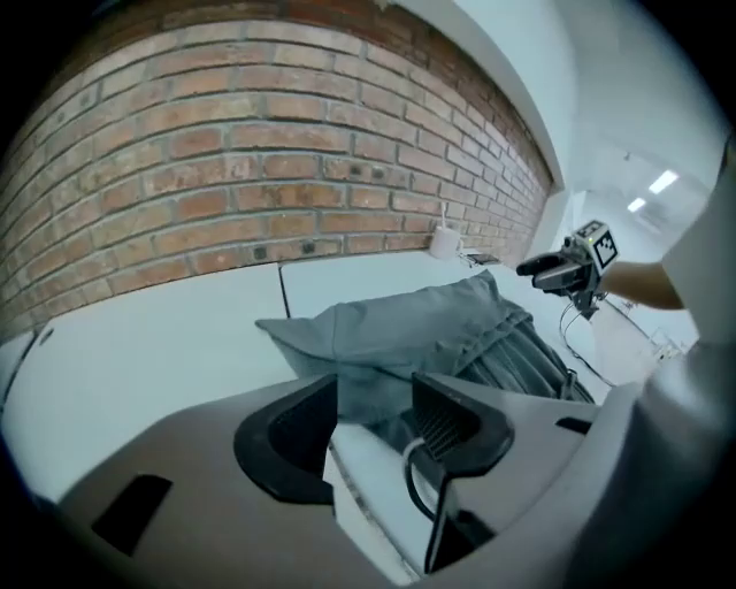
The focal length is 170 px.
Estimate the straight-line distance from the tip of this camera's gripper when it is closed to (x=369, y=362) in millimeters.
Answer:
88

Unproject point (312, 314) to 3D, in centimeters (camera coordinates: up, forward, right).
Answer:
(-3.5, 25.9, -9.3)

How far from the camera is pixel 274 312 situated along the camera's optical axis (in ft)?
0.807

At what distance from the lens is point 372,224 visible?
439 mm

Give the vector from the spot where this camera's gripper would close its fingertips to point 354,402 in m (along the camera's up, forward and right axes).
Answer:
(-0.059, 0.049, -0.026)

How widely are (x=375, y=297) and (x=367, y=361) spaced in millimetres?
147

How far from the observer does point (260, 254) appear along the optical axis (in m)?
0.337

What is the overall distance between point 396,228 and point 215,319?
18.51 inches

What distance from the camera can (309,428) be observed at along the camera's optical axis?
7.9 centimetres

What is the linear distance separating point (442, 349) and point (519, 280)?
0.558 metres

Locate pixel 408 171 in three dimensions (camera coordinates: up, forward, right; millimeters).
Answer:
(320, 401, 97)

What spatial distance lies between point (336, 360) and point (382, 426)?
86mm

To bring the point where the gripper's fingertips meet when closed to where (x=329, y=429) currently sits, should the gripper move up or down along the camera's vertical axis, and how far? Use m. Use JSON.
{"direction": "down", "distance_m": 0.040}

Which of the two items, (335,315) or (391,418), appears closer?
(391,418)

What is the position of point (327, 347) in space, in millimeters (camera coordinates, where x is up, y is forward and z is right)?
(-69, 203, -55)

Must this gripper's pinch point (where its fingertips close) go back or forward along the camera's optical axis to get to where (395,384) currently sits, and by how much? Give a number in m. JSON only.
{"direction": "forward", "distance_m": 0.067}

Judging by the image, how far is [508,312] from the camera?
0.982 ft

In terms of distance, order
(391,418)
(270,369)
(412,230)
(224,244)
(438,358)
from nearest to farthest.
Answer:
(391,418) → (270,369) → (438,358) → (224,244) → (412,230)

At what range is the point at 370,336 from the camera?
8.85 inches

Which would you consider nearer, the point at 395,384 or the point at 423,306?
the point at 395,384

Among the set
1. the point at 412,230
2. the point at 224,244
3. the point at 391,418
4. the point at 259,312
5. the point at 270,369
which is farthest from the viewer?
the point at 412,230

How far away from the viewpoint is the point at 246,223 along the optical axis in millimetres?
290

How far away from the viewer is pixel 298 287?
311 millimetres

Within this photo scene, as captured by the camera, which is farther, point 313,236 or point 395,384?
point 313,236

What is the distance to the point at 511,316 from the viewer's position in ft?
0.947

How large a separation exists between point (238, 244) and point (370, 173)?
33.4 cm

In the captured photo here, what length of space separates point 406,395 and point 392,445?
0.053 m
